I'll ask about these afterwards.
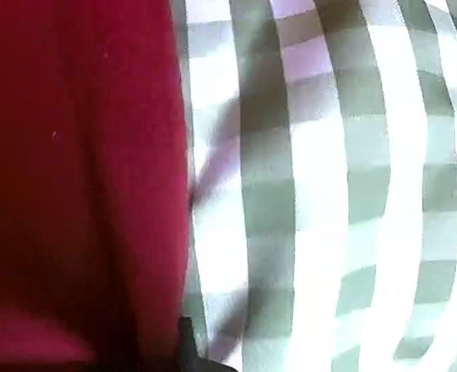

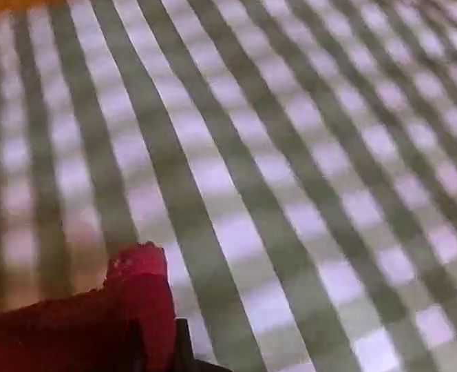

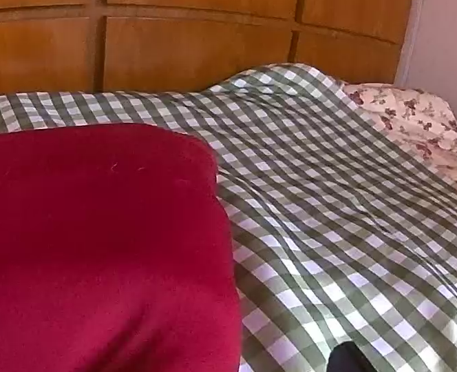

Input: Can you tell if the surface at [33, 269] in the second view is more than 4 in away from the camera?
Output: yes
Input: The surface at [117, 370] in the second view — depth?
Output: ~3.4 in
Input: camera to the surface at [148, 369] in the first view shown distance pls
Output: ~4.3 in
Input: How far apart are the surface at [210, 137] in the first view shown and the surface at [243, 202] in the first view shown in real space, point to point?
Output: ~1.0 in
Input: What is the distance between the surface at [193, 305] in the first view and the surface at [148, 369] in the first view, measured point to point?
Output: ~1.5 in
